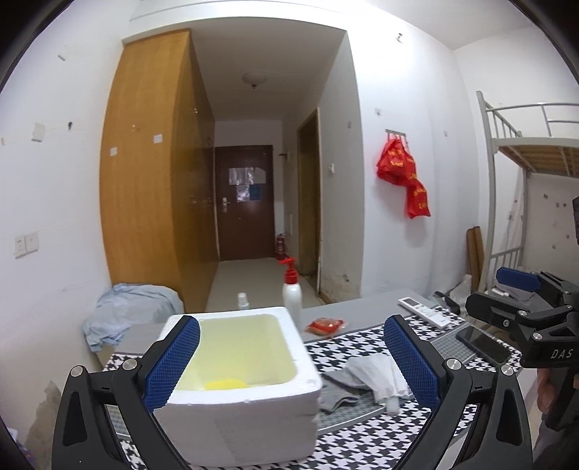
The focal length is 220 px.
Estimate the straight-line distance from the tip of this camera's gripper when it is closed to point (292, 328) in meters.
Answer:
0.15

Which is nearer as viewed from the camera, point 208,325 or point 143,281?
point 208,325

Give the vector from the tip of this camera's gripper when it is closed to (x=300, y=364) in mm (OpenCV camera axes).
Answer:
(10, 79, 73)

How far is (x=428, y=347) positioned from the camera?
0.07m

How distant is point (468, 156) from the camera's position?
5.294 feet

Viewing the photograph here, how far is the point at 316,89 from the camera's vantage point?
1.94m

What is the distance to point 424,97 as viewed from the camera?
136.8 centimetres

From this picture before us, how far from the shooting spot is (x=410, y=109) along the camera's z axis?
4.470 feet

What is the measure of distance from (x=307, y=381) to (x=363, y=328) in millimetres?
394

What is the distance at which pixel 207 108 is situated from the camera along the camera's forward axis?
240.3cm

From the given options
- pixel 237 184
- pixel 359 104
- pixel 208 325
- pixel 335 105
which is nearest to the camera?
pixel 208 325

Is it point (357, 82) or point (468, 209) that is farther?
point (468, 209)

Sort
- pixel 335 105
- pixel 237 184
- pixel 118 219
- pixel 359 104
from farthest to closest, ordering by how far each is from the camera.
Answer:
pixel 237 184 > pixel 335 105 > pixel 359 104 > pixel 118 219

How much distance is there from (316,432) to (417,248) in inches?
69.92

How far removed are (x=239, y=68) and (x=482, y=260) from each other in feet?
11.00

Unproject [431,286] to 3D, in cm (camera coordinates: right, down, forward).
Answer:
(131.3, 32.8, 177.5)

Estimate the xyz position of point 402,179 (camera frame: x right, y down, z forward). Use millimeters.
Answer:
(785, -506, 1378)

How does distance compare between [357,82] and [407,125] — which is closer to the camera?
[357,82]

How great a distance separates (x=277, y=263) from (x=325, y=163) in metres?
2.10

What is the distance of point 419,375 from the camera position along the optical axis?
0.223 feet

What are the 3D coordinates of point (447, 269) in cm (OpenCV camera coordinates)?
(153.2, 17.7, 179.5)

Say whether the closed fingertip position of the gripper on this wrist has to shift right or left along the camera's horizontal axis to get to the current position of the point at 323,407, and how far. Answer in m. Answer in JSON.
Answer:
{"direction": "right", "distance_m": 0.051}

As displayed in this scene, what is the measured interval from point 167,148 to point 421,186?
5.940ft

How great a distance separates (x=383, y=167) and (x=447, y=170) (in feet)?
2.84

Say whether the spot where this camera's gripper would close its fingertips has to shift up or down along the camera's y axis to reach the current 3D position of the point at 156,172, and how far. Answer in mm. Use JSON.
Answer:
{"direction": "up", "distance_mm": 546}

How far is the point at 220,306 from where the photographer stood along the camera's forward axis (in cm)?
223.5

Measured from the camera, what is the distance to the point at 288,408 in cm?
16.7
